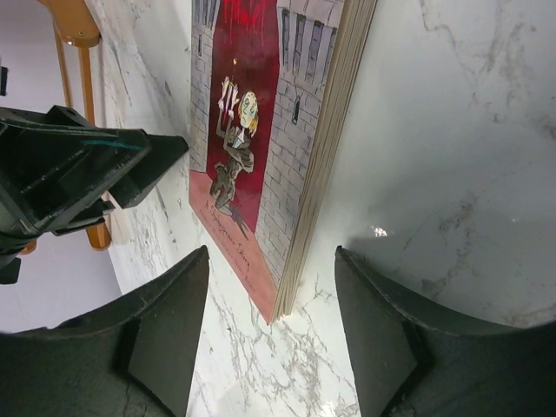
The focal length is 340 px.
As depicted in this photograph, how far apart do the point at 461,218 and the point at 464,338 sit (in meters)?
0.07

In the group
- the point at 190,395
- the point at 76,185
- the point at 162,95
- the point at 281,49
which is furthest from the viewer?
the point at 190,395

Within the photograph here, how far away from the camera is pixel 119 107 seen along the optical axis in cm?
40.9

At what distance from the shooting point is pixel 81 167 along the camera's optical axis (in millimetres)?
207

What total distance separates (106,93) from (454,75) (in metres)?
0.46

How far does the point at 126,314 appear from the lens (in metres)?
0.08

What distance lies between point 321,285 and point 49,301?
864mm

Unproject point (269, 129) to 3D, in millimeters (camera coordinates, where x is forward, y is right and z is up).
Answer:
(156, -3, 36)

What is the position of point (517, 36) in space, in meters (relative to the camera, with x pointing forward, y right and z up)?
(0.083, 0.059, 0.042)

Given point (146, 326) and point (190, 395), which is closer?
point (146, 326)

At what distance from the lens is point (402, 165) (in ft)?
0.38

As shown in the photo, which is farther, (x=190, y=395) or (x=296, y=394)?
(x=190, y=395)

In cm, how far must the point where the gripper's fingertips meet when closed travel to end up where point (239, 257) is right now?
7.1

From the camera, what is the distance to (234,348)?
292 mm

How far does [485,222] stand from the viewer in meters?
0.10

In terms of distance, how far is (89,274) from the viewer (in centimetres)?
85.3

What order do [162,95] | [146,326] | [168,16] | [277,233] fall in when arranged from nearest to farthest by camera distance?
[146,326]
[277,233]
[168,16]
[162,95]

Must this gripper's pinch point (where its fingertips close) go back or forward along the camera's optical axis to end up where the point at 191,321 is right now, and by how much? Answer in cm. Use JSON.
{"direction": "back", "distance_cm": 3.1}

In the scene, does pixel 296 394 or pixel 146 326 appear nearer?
pixel 146 326

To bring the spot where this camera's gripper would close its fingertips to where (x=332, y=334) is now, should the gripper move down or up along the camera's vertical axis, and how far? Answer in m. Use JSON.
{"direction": "down", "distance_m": 0.043}

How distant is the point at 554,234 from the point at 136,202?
26.9 centimetres

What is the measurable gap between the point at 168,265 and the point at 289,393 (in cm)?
23.0

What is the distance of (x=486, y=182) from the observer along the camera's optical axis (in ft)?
0.32

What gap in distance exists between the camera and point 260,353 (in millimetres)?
251

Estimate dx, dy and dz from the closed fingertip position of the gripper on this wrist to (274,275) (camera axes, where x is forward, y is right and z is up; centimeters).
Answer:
(3.4, 0.1, -1.5)

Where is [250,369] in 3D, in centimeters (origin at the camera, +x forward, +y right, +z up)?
(27.5, -2.1, -13.0)

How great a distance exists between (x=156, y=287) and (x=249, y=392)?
0.23 metres
